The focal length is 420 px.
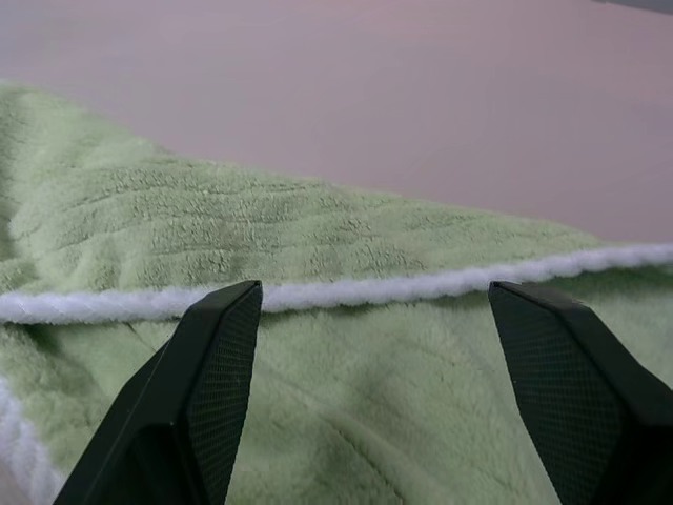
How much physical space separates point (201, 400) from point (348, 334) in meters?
0.082

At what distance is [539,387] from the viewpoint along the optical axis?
80 millimetres

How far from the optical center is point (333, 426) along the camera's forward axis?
118mm

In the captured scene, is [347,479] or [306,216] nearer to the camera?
[347,479]

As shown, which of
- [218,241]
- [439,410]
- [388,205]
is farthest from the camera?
[388,205]

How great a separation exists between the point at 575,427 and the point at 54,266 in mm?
154

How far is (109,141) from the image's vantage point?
19.4cm

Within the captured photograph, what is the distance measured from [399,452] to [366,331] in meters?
0.040

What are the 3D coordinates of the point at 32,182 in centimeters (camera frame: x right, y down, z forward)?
(-12.6, -2.9, 17.3)

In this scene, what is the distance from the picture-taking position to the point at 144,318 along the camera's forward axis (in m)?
0.131

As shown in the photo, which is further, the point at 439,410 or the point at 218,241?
the point at 218,241

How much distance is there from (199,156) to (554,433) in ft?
0.609

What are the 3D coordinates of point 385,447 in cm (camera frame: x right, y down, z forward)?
(1.5, 5.5, 11.6)

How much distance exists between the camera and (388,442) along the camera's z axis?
4.65 inches

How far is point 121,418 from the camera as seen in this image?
60mm

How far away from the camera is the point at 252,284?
99 mm

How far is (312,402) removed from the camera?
0.404 ft

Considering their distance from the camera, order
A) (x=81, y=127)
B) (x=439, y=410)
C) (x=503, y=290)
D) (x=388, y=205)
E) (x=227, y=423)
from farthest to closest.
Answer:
1. (x=81, y=127)
2. (x=388, y=205)
3. (x=439, y=410)
4. (x=503, y=290)
5. (x=227, y=423)

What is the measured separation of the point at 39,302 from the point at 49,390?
0.092 ft

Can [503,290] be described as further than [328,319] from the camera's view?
No

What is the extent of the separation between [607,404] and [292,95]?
0.729 ft

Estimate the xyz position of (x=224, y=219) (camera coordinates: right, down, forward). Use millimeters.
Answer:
(-39, -12, 151)

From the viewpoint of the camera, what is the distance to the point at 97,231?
14.3cm
